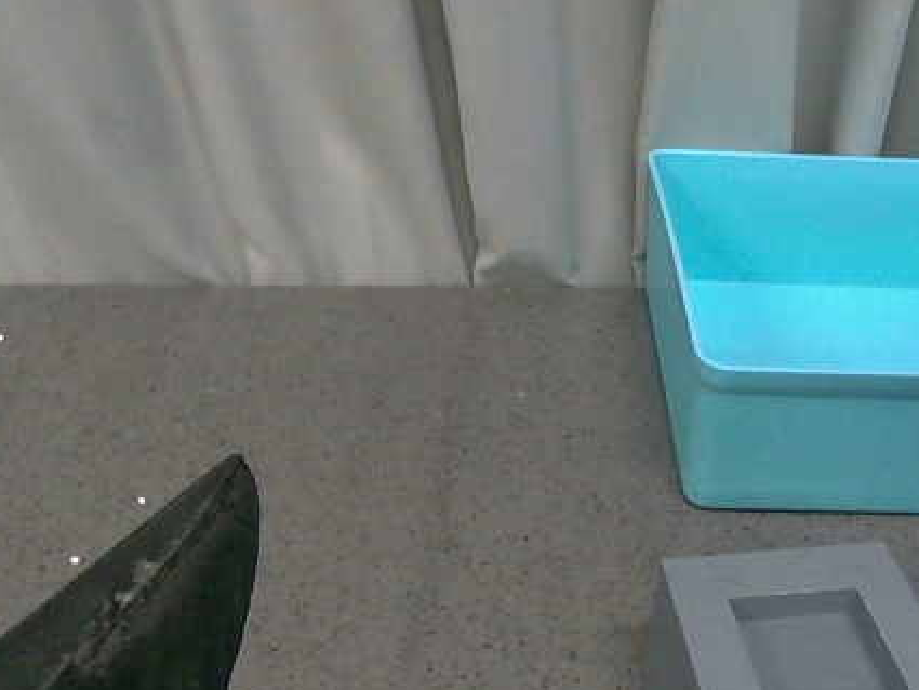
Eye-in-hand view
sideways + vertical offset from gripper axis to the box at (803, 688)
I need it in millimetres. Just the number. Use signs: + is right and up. (86, -194)
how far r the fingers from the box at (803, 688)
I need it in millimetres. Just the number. 241
